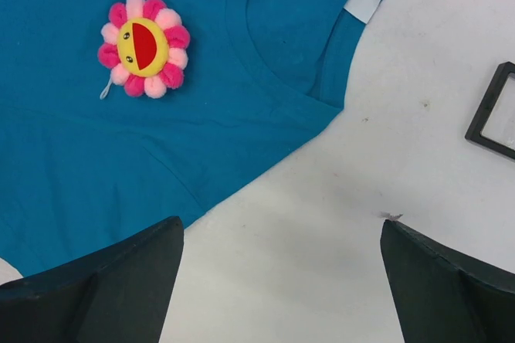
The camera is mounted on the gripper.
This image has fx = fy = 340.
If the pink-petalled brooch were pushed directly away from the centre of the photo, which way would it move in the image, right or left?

left

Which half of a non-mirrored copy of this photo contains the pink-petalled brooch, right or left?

left

